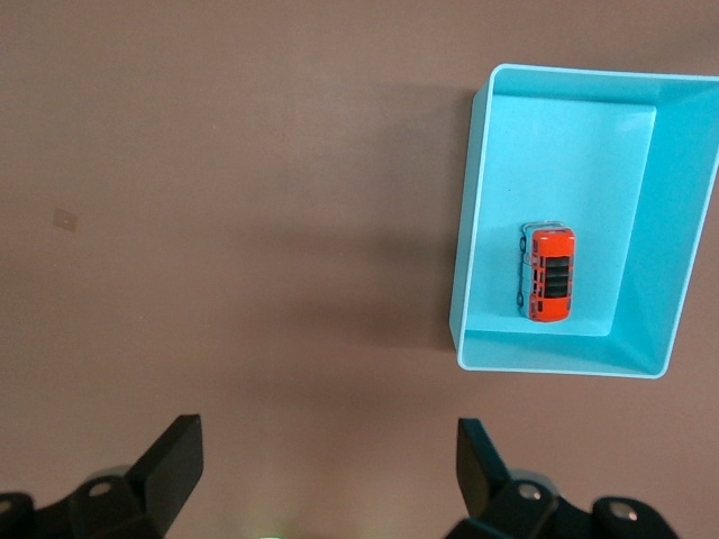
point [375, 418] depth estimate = 60.9 centimeters
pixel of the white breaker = no white breaker in this image
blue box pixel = [472, 225]
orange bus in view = YES
